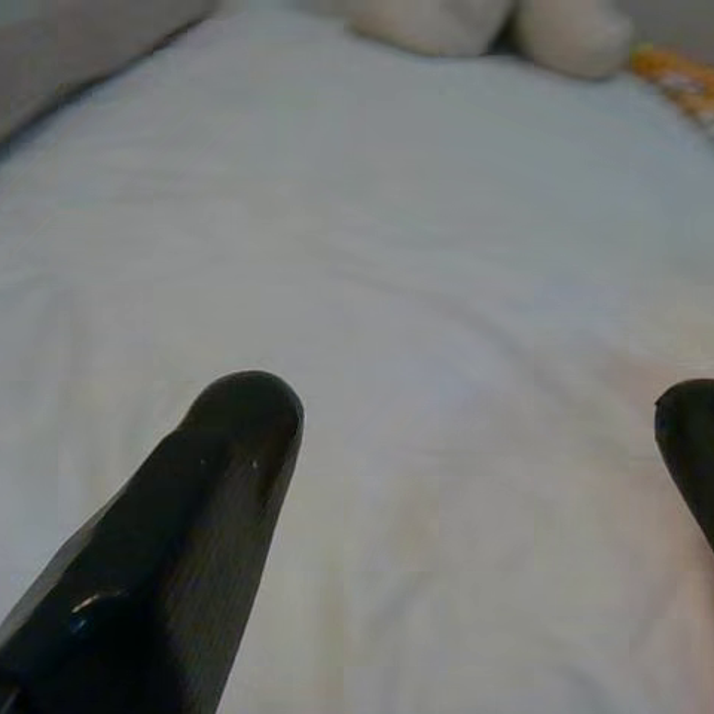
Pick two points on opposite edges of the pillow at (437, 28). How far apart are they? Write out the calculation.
Real size ≈ 25.2 cm
Opposite edges: (353, 28), (502, 28)
Apparent size = 502 - 353 = 149 px
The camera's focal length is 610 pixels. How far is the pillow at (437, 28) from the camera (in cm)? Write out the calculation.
Distance = focal length × real size / apparent size = 610 × 25.2 / 149 = 103.2 cm
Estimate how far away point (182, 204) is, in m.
0.466
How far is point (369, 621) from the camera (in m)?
0.249
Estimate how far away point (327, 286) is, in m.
0.422
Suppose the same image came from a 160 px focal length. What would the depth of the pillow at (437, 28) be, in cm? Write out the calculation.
Distance = focal length × real size / apparent size = 160 × 25.2 / 149 = 27.1 cm
